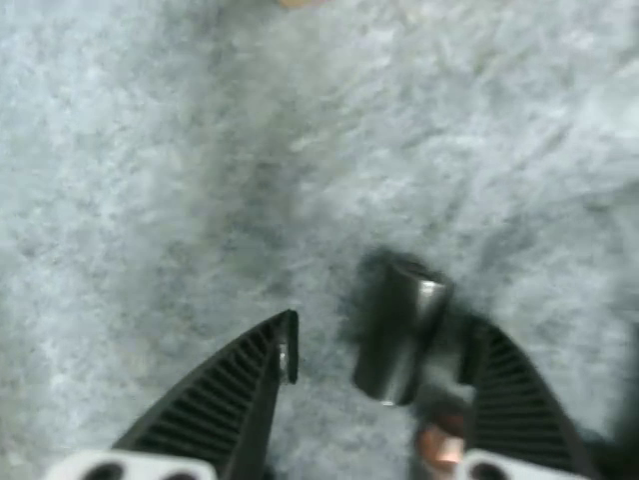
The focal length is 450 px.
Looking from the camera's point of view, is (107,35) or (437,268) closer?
(437,268)

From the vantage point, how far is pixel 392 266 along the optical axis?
0.111m

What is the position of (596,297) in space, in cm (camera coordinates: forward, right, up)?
(10.0, 5.9, -1.3)

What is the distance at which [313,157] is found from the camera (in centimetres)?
12.0

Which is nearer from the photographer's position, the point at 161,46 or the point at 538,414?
the point at 538,414

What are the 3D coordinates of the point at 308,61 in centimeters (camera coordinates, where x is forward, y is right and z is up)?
(11.8, -0.6, 4.7)

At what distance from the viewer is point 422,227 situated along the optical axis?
11.2cm

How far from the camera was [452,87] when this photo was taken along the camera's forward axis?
4.20 inches

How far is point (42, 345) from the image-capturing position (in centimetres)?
16.1

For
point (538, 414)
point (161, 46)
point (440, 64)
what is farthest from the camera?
point (161, 46)

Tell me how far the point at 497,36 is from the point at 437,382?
84mm

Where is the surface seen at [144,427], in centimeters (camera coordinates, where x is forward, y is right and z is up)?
(8.3, -3.4, -3.4)

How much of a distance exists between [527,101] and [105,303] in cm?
13.8

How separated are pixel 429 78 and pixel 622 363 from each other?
0.256 feet

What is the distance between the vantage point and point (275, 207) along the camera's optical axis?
0.125 meters

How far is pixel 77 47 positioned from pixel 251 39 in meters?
0.063

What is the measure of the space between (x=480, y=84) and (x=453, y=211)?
1.17 inches

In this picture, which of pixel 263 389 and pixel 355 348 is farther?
pixel 355 348

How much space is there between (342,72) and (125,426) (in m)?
0.132

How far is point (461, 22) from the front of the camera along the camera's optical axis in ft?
0.344

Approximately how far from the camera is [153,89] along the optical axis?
0.135 metres

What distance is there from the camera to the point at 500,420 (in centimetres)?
8.5

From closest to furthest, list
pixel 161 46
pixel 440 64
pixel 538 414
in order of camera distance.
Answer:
pixel 538 414, pixel 440 64, pixel 161 46
